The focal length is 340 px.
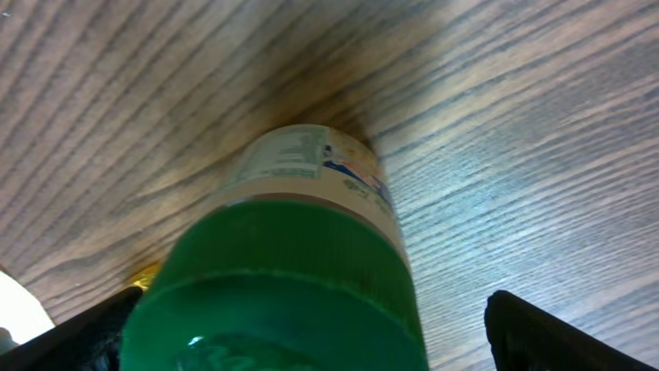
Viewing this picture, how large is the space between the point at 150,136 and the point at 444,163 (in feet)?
0.397

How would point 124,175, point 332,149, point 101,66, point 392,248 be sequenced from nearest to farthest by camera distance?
1. point 392,248
2. point 332,149
3. point 101,66
4. point 124,175

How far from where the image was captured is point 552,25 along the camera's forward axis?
0.112 m

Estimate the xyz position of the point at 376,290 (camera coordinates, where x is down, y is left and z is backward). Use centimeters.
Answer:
(2.0, -0.9, -6.2)

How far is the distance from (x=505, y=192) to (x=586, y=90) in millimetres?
47

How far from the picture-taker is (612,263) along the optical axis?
0.155 m

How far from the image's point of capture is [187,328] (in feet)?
0.202

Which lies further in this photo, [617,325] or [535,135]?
[617,325]

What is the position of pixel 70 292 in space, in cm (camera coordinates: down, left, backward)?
(5.9, 13.9, -18.0)

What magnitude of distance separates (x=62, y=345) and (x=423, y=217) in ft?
0.419

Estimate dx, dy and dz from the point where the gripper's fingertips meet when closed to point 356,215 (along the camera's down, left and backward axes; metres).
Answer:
(-0.028, -0.007, 0.018)

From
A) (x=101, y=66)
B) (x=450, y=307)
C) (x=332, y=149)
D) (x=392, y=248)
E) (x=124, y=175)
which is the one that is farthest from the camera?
(x=450, y=307)

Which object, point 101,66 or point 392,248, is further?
point 101,66

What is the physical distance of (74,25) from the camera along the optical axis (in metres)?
0.119

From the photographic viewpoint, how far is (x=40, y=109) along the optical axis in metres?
0.134

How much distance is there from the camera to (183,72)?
0.125m

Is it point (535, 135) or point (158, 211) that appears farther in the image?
point (158, 211)

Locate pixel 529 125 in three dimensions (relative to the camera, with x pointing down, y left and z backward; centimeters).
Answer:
(-2.3, -7.8, -12.7)

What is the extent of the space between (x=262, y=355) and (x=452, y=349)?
16.2 cm

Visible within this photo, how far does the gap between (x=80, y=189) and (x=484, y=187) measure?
0.585 feet

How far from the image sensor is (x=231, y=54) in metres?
0.121

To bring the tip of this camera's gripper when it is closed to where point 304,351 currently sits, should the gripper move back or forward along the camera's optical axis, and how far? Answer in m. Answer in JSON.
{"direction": "back", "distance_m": 0.033}

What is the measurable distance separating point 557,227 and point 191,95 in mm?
165

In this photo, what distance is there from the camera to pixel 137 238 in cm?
16.1

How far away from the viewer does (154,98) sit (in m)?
0.130

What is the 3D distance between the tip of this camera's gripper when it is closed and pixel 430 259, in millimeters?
81

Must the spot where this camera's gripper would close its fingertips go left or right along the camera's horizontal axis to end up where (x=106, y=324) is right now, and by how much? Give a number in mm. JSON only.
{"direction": "left", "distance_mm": 50}
